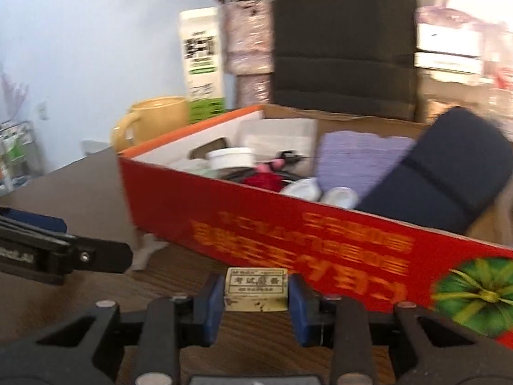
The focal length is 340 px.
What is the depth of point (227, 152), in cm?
28.5
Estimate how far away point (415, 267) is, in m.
0.160
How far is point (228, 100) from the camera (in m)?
0.740
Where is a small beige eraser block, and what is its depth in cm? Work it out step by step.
Location: (250, 290)
Opposite edges: (256, 267), (256, 311)
Apparent size = 311 - 267 = 44 px
Physical size ≈ 1.7 cm
Depth = focal length * physical size / apparent size = 340 * 1.7 / 44 = 13.1 cm
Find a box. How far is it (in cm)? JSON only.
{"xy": [383, 262], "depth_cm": 17.1}
